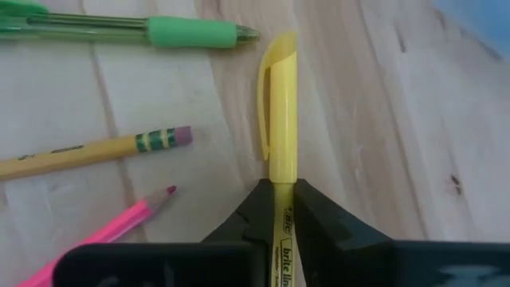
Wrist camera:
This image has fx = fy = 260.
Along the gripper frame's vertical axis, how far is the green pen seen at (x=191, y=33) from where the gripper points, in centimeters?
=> The up/down move of the end effector in its own frame that lines it up with the green pen seen at (x=191, y=33) is 6.1 cm up.
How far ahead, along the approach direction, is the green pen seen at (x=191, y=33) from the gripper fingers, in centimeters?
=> 1.4 cm more.
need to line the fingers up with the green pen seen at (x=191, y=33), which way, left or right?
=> I'm going with left.
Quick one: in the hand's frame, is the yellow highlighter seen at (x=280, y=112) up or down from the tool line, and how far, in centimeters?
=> The TCP, moving up or down in the gripper frame to center on the yellow highlighter seen at (x=280, y=112), needs to go 3.2 cm up.
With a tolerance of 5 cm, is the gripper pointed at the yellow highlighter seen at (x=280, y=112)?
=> Yes.
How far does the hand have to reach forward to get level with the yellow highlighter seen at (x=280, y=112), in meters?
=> The yellow highlighter seen at (x=280, y=112) is 0.005 m ahead.
